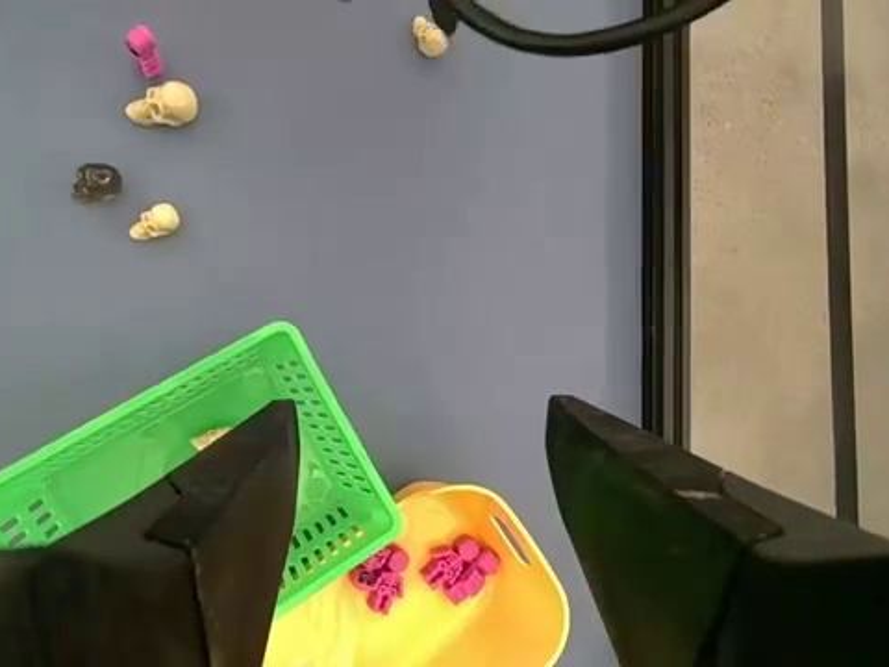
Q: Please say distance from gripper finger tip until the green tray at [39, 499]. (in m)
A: 0.242 m
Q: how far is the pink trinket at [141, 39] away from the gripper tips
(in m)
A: 0.255 m
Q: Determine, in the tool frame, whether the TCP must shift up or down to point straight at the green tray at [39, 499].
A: down
